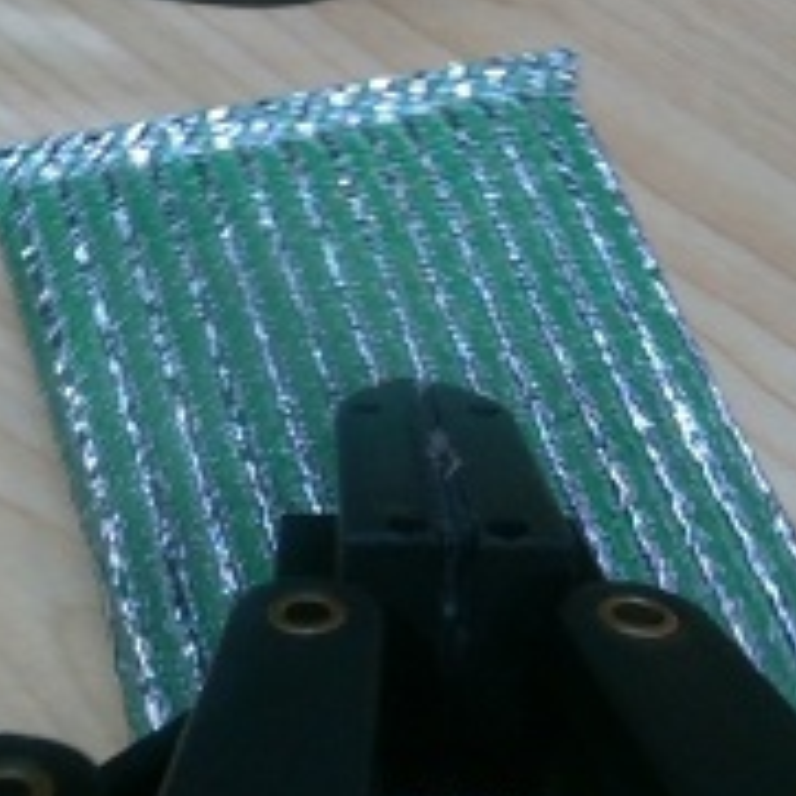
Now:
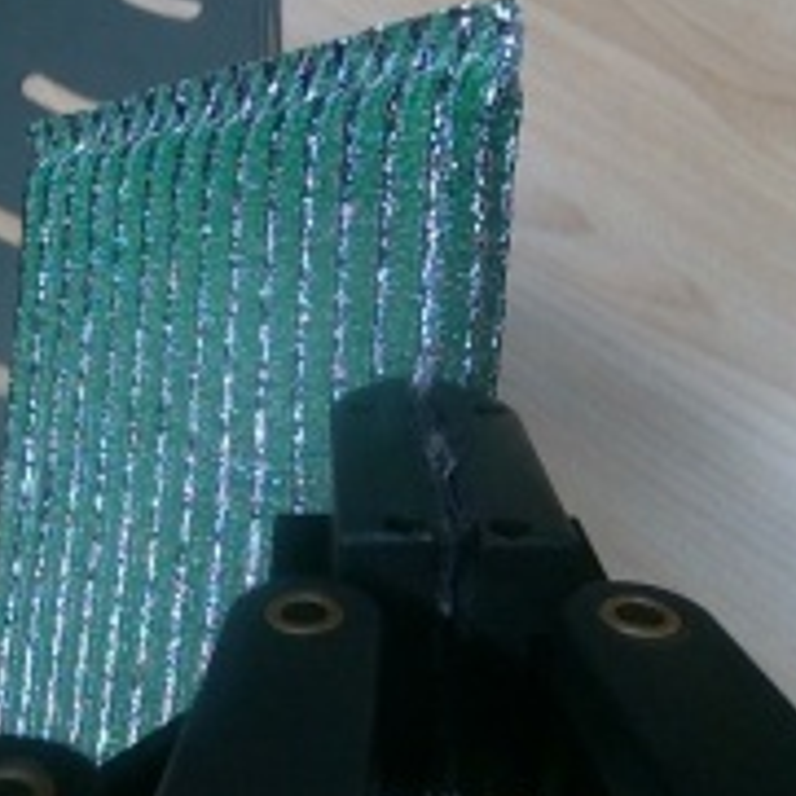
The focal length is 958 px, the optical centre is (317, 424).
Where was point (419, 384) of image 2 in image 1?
moved
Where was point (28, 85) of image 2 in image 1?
out of view
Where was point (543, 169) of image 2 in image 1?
out of view
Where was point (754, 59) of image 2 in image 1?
out of view
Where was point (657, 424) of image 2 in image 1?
out of view
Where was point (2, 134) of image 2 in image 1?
out of view
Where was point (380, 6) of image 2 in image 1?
out of view
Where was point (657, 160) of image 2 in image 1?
out of view
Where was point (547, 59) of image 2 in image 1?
out of view
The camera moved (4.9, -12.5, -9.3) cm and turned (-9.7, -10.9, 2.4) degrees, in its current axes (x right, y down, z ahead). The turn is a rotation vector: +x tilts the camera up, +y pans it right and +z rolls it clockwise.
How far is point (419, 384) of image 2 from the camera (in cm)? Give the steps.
Match in image 1: it moved, so can't triangulate
Depth ≈ 11.5 cm
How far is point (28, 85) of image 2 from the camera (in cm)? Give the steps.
Match in image 1: out of view, so can't triangulate
Depth ≈ 27.3 cm
